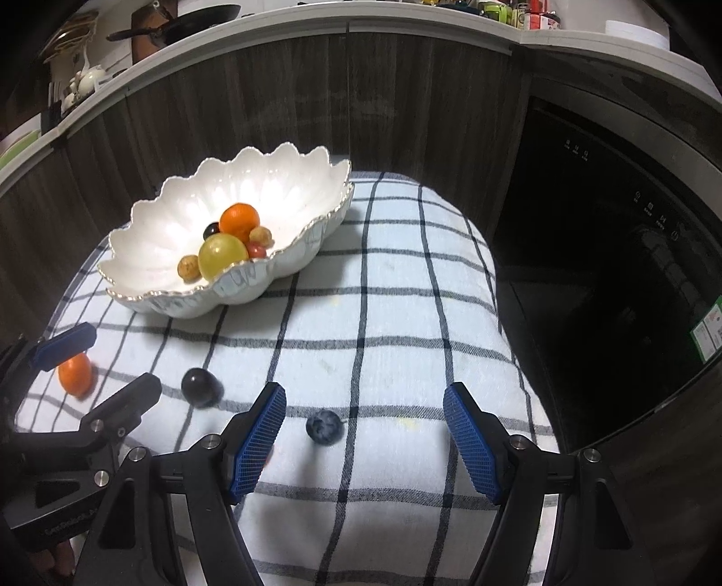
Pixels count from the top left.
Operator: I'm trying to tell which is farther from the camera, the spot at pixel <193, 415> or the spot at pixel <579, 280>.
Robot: spot at pixel <579, 280>
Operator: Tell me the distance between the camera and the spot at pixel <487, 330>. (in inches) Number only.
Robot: 7.8
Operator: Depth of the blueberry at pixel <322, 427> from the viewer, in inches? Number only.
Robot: 5.7
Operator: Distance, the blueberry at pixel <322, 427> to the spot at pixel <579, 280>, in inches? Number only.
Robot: 18.8
